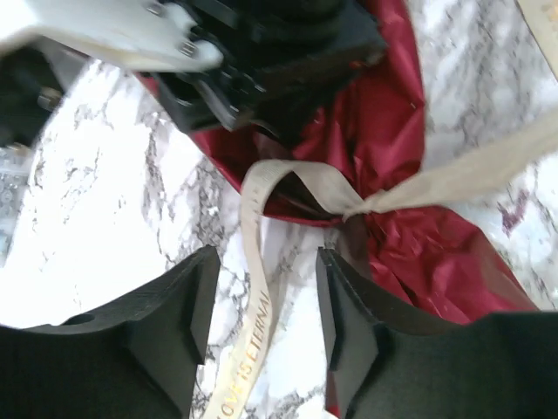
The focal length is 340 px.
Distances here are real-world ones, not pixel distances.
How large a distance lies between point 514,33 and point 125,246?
315 mm

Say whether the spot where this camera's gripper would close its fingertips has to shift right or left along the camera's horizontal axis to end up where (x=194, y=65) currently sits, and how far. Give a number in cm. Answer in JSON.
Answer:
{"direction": "left", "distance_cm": 2.0}

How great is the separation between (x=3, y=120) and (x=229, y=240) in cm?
17.5

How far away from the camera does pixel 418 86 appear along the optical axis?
170mm

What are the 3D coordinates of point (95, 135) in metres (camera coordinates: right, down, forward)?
(-0.163, -0.068, 0.296)

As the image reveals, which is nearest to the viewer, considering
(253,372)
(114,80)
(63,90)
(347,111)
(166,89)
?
(63,90)

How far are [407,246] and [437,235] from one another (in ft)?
0.058

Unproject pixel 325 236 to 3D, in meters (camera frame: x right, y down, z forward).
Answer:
(0.030, 0.015, 0.235)

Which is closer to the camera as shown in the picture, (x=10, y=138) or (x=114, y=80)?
(x=10, y=138)

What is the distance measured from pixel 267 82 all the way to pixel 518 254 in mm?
184

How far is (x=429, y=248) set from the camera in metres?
0.183

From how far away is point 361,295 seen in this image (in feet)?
0.296

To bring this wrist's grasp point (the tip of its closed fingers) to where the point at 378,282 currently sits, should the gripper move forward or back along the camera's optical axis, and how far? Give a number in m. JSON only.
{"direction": "forward", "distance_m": 0.024}

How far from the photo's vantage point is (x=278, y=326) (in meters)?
0.243

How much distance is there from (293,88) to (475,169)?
118mm

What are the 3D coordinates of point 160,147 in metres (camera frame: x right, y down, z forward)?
(-0.098, -0.053, 0.277)

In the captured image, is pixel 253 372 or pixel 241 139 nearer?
pixel 241 139

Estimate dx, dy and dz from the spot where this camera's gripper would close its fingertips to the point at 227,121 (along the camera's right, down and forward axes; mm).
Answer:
(-11, -48, -39)

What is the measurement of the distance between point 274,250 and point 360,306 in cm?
16.5

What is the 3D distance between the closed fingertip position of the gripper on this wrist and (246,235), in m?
0.062

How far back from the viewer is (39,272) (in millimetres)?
309

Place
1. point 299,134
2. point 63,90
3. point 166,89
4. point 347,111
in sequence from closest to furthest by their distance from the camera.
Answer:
point 63,90
point 166,89
point 347,111
point 299,134

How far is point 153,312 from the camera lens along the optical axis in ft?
0.257

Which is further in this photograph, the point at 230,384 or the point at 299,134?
the point at 230,384

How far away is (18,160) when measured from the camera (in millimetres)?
315

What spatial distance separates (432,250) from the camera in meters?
0.182

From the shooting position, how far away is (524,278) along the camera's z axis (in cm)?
20.0
